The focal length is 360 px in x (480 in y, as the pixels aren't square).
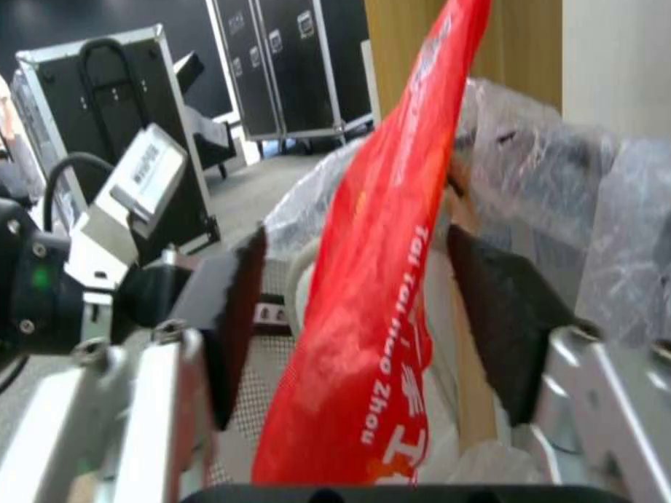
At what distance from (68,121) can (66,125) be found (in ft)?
0.043

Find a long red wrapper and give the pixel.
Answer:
(374, 282)

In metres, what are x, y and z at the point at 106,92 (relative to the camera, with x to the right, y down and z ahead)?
(-0.877, -0.456, 1.335)

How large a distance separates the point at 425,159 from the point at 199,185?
1.622 meters

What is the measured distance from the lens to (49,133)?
49.40 inches

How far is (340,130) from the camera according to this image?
7.296 feet

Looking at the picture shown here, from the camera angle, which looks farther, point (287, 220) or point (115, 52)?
point (115, 52)

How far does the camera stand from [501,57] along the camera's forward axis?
544mm

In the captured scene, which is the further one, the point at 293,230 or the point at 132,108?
the point at 132,108

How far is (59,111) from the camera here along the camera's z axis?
126.0 cm

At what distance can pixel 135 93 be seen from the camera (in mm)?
1390

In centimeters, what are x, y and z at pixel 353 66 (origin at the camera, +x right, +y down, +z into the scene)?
(10.9, -83.3, 212.4)

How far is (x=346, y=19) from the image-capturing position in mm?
2035

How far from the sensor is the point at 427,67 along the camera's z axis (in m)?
0.137

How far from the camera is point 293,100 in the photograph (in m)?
2.509

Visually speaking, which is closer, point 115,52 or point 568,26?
point 568,26

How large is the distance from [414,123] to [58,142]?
1562 mm

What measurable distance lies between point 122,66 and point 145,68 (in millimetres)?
82
